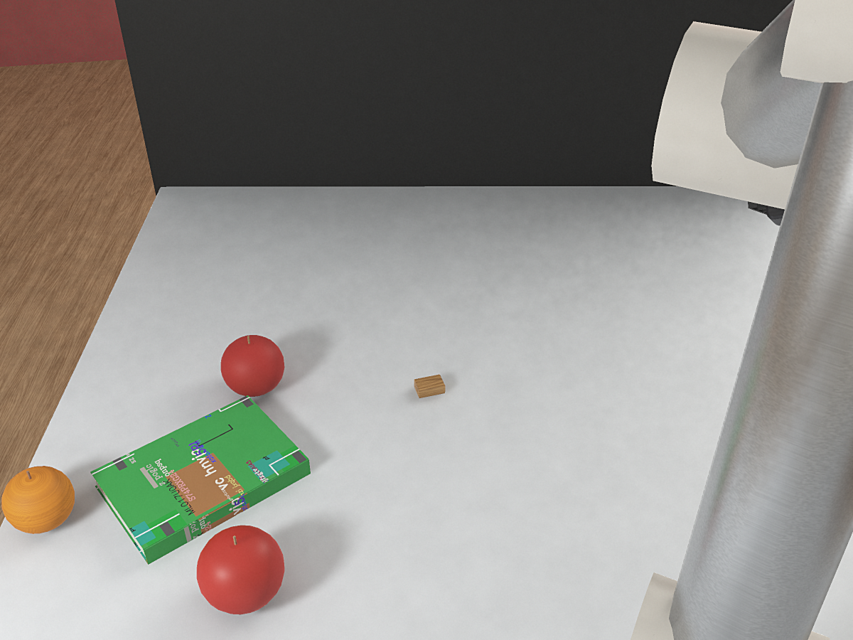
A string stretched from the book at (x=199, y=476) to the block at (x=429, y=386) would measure 29.5 cm.
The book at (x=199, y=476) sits 96.2 cm from the camera.
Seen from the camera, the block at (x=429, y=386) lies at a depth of 109.1 cm.
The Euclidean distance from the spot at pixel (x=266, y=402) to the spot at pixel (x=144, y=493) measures 19.8 cm.
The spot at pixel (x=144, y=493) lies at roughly 94.3 cm from the camera.
